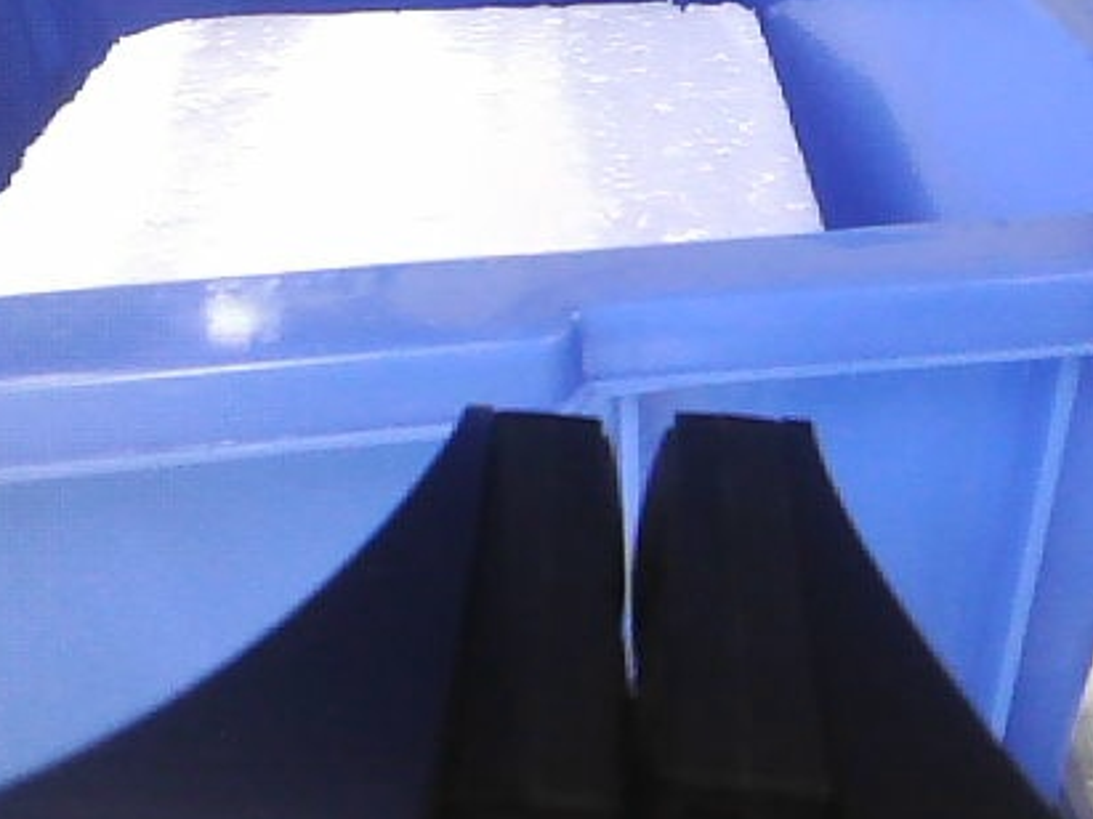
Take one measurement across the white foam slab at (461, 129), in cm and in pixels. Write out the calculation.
Real size ≈ 24.9 cm
Edges: (20, 164), (786, 104)
Size in pixels = √((786 - 20)² + (164 - 104)²) = 768 px
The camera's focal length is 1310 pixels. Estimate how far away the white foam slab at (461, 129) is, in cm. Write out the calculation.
Distance = focal length · real size / size in pixels = 1310 · 24.9 / 768 = 42.5 cm
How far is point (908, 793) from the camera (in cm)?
7.3
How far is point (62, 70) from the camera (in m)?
0.589
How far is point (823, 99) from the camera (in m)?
0.419
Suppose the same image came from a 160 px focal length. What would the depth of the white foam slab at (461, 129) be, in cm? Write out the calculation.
Distance = focal length · real size / size in pixels = 160 · 24.9 / 768 = 5.2 cm
